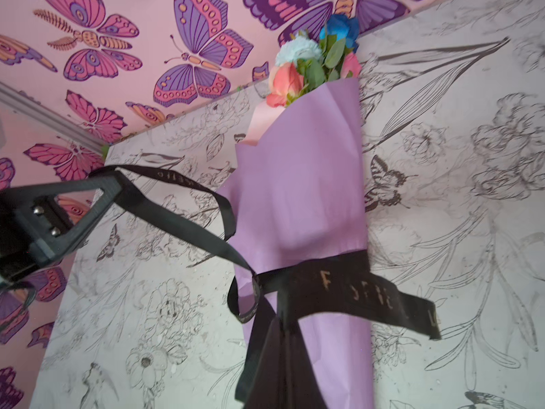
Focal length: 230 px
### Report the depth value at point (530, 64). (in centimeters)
28.4

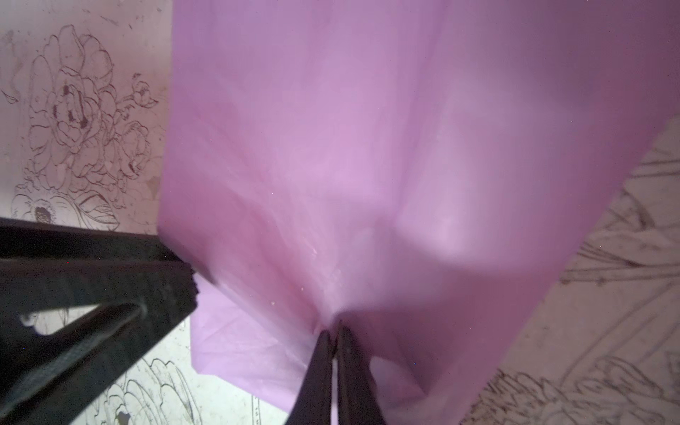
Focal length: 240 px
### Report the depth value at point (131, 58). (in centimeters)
13.9

